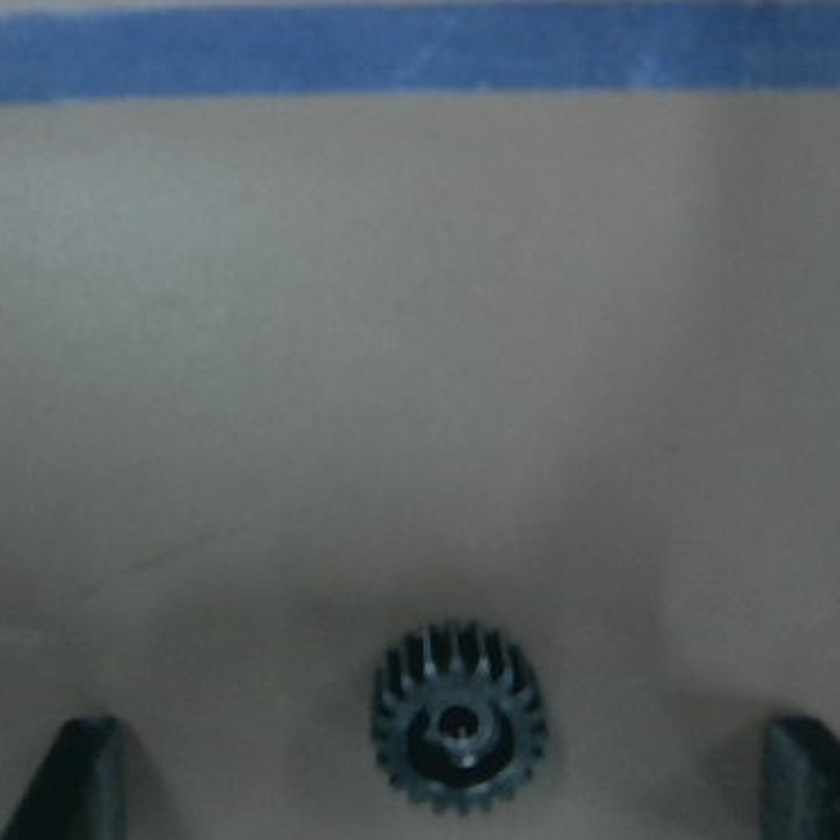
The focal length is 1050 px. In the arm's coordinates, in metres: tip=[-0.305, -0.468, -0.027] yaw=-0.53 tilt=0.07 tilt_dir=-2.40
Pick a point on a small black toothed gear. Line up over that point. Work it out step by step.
Small black toothed gear: pixel (460, 723)
Where the gripper would land: (434, 736)
Gap right in the image: about 0.002 m
Gap up in the image: about 0.014 m
Image right, in the arm's axes = (cos(yaw), sin(yaw)) = (cos(-0.53), sin(-0.53)) = (0.863, -0.506)
Image up, in the arm's axes = (-sin(yaw), cos(yaw)) = (0.506, 0.863)
Move = gap right * image right + gap up * image up = 0.002 * (0.863, -0.506) + 0.014 * (0.506, 0.863) = (0.009, 0.011) m
Target = tip + move = (-0.305, -0.468) + (0.009, 0.011) = (-0.296, -0.457) m
Distance to move = sqrt(0.009^2 + 0.011^2) = 0.014 m
Lined up already (within 0.02 m)? 0.014 < 0.02, so yes
